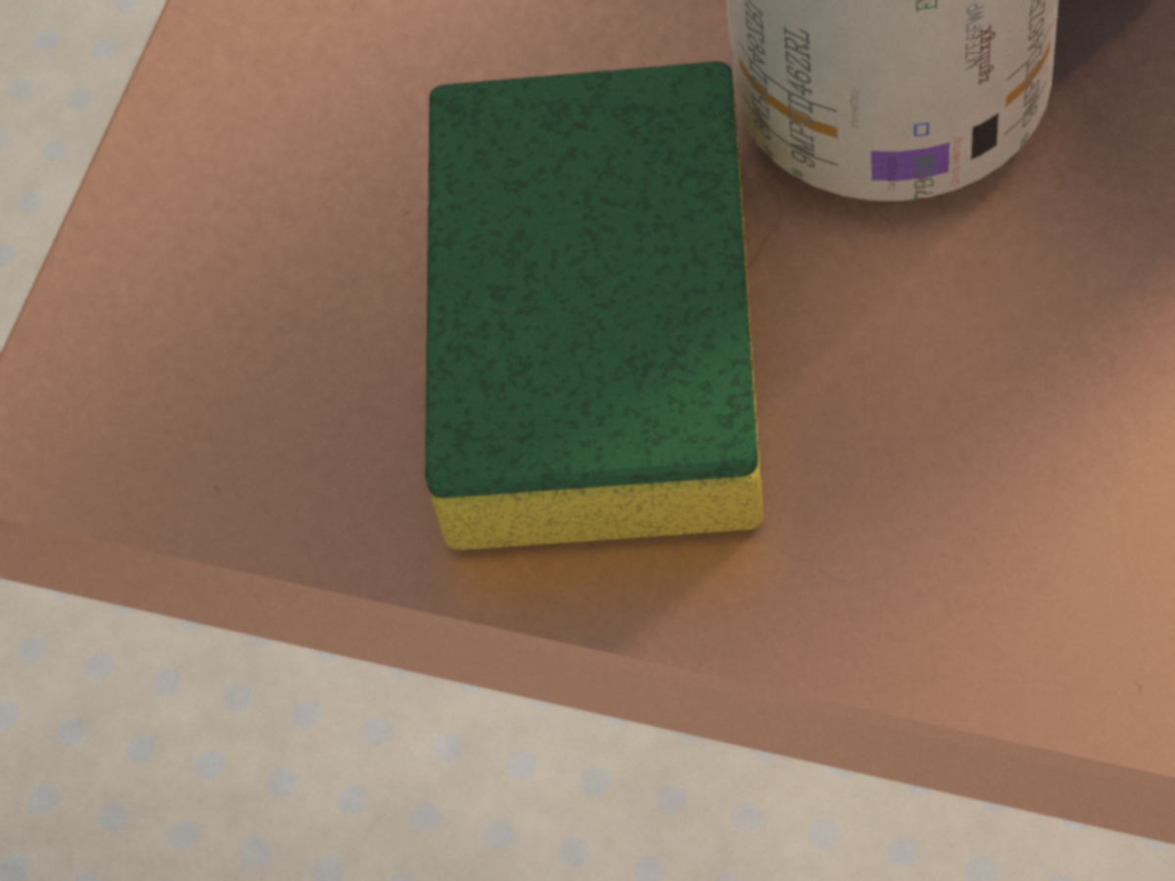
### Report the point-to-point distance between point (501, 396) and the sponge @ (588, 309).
1.1 inches

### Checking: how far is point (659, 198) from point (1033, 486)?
3.9 inches

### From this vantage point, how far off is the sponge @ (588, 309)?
20.6 inches

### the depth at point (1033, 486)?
20.7 inches

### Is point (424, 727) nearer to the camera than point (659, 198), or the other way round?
point (659, 198)

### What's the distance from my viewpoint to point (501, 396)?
20.3 inches

